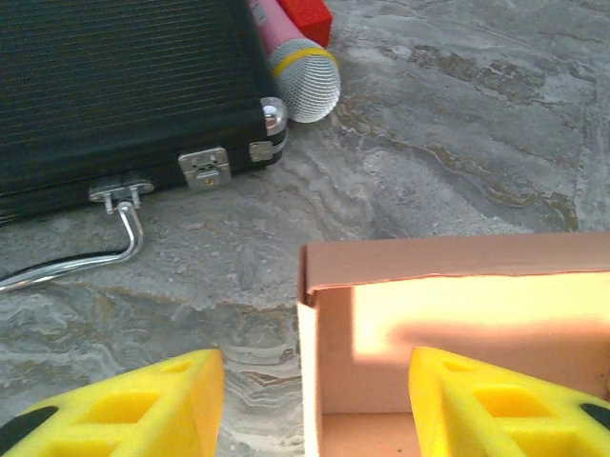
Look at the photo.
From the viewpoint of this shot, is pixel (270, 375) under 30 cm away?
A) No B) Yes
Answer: B)
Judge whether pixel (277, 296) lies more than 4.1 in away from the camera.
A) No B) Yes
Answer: B)
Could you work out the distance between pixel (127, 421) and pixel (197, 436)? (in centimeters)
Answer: 1.4 cm
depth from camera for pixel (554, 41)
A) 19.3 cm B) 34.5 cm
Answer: B)
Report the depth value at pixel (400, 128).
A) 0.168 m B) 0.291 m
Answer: B)
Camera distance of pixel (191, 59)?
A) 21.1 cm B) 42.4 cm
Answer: A)
